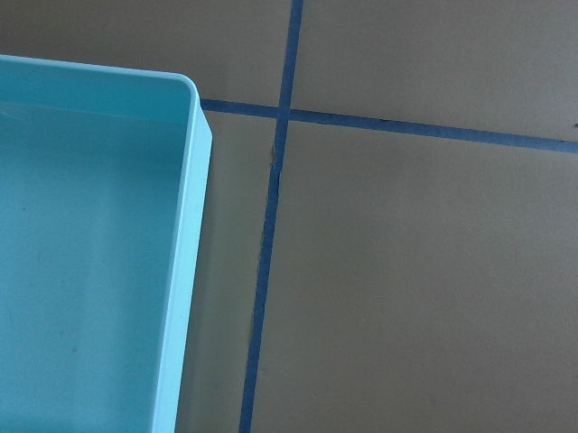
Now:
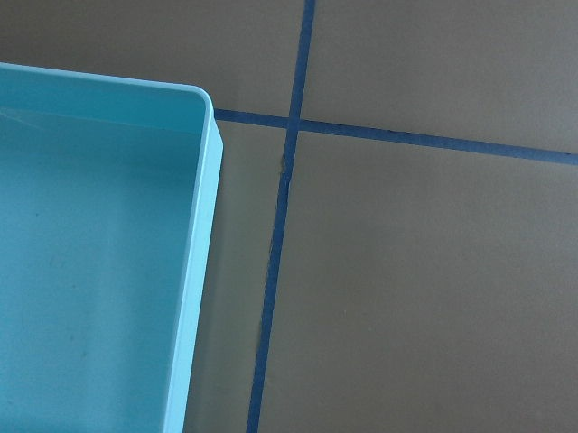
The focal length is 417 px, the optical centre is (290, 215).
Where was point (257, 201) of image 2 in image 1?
[248, 193]
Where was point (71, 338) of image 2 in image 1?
[61, 334]
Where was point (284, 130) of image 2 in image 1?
[275, 120]
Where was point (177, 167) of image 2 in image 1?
[165, 159]
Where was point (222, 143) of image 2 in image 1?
[211, 135]
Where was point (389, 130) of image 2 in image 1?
[381, 119]
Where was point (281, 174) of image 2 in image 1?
[271, 165]
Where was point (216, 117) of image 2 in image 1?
[204, 107]
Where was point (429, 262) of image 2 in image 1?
[422, 253]
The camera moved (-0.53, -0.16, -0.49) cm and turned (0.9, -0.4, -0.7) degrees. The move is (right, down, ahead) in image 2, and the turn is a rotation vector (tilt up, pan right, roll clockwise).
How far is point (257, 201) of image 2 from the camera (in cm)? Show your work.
In image 1: (248, 193)
Lens distortion: small
Without the rotation = (248, 193) rotated by (-0.9, 0.4, 0.7) degrees = (251, 199)
Disparity in x = 251 - 257 = -6 px, too small to triangulate
Depth by eye: about 38.1 cm
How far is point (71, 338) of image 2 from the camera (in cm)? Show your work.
In image 1: (61, 334)
Lens distortion: small
Without the rotation = (61, 334) rotated by (-0.9, 0.4, 0.7) degrees = (62, 338)
Disparity in x = 62 - 71 = -9 px, too small to triangulate
Depth by eye: about 37.3 cm
